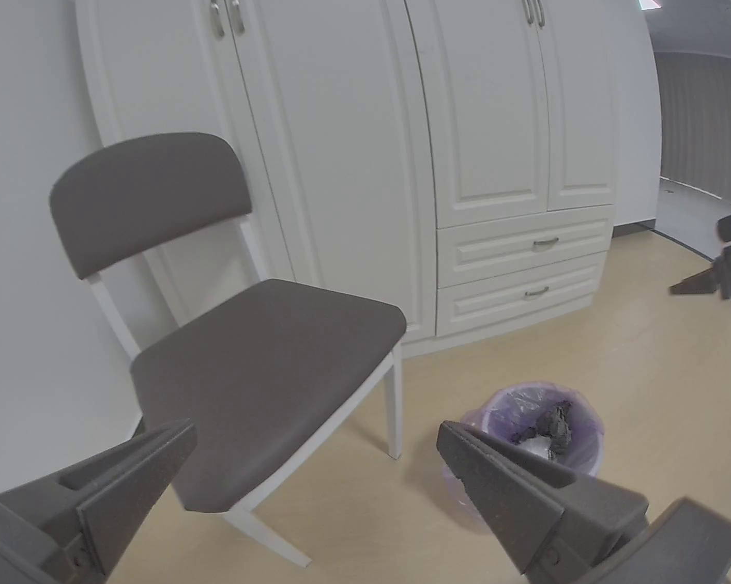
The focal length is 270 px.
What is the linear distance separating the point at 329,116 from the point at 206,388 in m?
0.59

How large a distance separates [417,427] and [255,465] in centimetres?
58.0

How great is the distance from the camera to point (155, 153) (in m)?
0.36

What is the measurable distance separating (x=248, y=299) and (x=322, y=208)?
28.5cm

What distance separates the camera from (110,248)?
0.32 metres

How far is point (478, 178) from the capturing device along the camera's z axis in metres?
0.68

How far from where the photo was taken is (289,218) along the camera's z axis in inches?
24.54

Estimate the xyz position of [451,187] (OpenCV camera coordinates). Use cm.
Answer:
(22.8, -26.9, 67.2)

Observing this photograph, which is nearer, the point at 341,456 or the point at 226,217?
the point at 226,217

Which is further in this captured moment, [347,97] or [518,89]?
[518,89]

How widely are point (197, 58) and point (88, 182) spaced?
37.6cm

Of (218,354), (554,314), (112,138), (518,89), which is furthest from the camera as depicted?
(554,314)

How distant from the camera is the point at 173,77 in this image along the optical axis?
0.40 metres

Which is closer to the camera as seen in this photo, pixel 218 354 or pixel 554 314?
pixel 218 354

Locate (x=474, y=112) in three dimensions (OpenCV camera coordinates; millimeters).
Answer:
(292, -447, 593)

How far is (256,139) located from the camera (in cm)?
52.0

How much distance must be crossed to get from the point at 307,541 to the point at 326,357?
1.550 feet

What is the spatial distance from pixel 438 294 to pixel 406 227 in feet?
0.79

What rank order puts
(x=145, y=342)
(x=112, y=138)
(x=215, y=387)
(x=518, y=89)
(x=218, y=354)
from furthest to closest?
(x=145, y=342) > (x=518, y=89) > (x=112, y=138) > (x=218, y=354) > (x=215, y=387)

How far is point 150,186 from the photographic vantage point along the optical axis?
36.3 centimetres

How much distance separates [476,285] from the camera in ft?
2.73

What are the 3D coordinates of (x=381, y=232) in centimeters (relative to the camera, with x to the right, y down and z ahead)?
(4.4, -15.5, 69.1)

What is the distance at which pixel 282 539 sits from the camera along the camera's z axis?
298 mm
